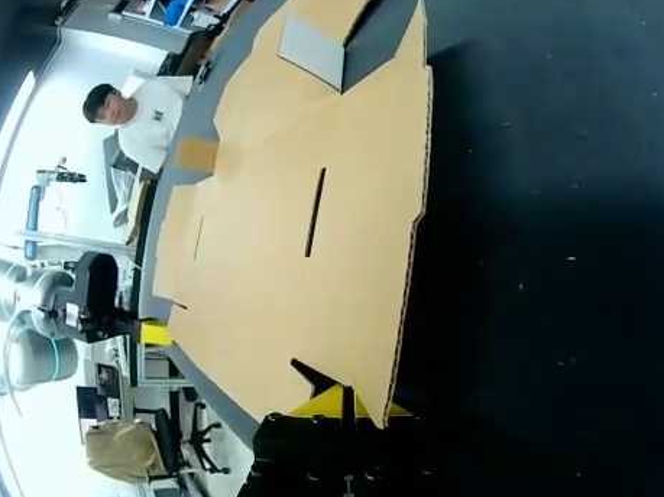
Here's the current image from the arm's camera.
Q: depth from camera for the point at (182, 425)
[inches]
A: about 96.5 inches
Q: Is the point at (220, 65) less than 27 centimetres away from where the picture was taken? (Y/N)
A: N
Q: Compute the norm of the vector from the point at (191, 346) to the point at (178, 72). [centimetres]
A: about 216.3 centimetres
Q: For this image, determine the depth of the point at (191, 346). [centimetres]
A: about 24.2 centimetres
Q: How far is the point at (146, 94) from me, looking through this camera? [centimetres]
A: about 123.6 centimetres
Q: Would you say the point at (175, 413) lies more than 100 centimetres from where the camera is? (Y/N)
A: Y
